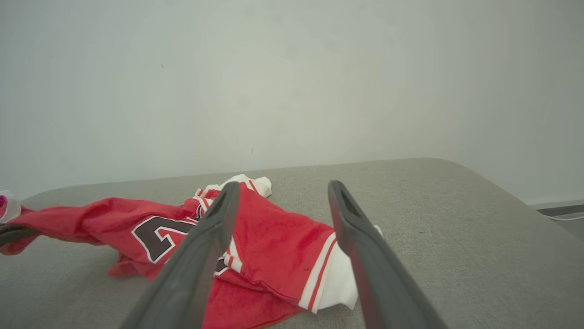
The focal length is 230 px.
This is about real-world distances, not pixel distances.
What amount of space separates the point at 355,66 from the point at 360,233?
56.1cm

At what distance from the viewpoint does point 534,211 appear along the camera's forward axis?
0.297 meters

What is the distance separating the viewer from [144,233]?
21.7 cm

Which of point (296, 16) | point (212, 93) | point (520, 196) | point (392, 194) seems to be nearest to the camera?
point (392, 194)

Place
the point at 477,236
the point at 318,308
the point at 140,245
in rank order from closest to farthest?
1. the point at 318,308
2. the point at 140,245
3. the point at 477,236

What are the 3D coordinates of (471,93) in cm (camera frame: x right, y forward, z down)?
(46.1, 55.9, -22.6)

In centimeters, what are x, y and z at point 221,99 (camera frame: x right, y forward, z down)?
(-18.3, 57.1, -21.0)

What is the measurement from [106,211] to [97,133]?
1.770 ft

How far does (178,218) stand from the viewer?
26.0 cm

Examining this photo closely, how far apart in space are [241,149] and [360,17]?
1.406ft

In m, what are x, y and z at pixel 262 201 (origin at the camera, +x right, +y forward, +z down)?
(-0.037, 0.267, 0.023)

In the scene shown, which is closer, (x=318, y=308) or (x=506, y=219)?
(x=318, y=308)

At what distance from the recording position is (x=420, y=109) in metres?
0.576

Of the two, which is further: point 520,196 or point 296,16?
point 520,196

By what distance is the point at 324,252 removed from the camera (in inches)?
8.48

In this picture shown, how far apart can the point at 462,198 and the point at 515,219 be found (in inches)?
2.57

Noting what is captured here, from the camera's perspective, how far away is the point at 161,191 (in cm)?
42.5

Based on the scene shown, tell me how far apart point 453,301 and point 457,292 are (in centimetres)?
1.2

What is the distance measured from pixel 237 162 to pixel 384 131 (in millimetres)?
417

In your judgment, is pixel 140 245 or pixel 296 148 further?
pixel 296 148

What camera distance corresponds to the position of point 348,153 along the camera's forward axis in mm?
626

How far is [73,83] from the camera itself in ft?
1.818

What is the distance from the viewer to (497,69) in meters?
0.534
